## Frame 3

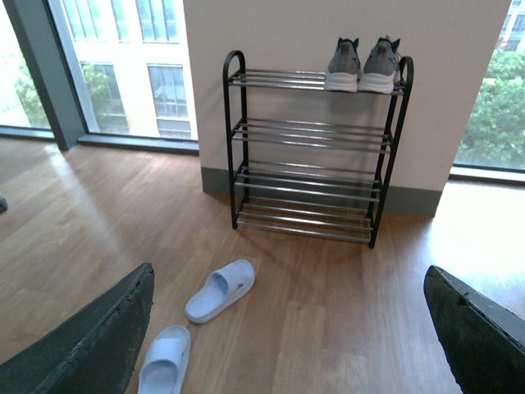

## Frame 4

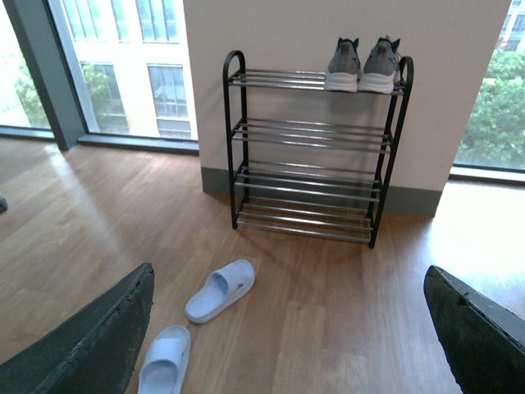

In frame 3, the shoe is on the right.
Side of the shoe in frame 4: right.
